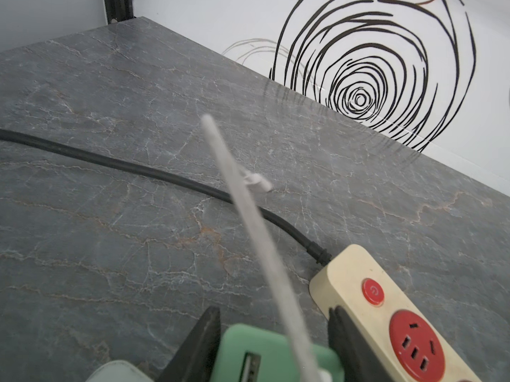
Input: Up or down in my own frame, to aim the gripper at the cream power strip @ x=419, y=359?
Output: down
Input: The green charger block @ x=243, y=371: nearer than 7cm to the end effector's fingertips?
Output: yes
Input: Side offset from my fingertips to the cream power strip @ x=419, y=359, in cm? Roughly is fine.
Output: right 9cm
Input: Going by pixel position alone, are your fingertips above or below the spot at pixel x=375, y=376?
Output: above
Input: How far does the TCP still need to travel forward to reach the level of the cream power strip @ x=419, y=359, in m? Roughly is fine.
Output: 0.02m
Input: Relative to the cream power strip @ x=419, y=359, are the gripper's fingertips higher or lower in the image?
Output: higher
